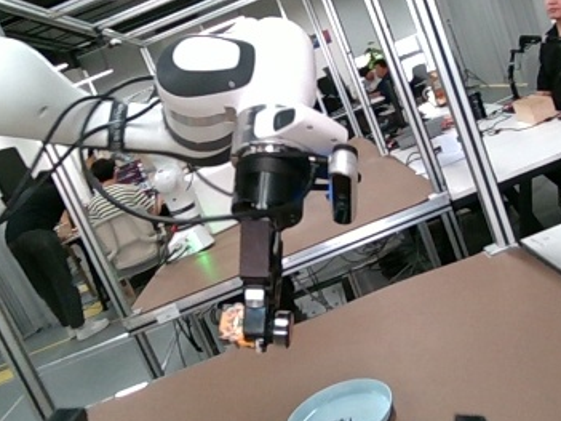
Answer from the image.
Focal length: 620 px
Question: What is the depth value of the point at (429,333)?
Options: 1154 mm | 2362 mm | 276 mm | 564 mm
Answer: 1154 mm

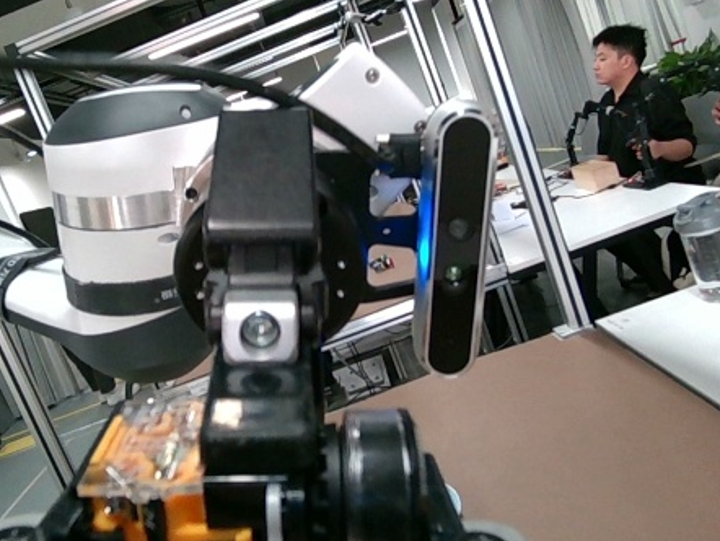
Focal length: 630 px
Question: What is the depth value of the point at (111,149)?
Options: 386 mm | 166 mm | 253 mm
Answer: 253 mm

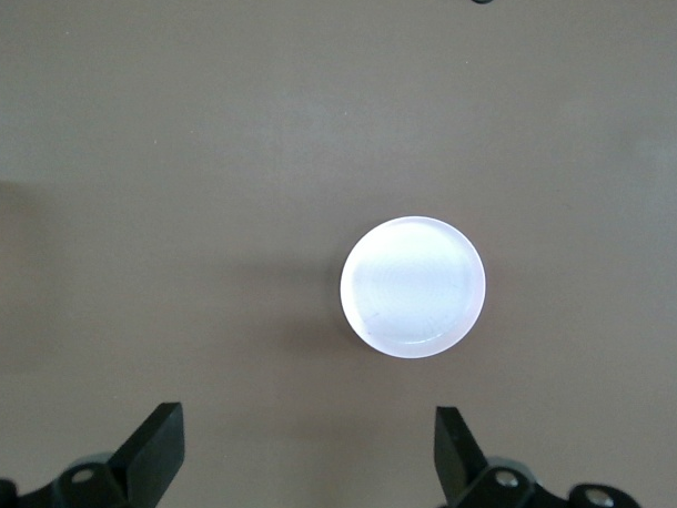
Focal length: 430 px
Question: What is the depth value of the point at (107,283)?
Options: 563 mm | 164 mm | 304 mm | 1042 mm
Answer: 563 mm

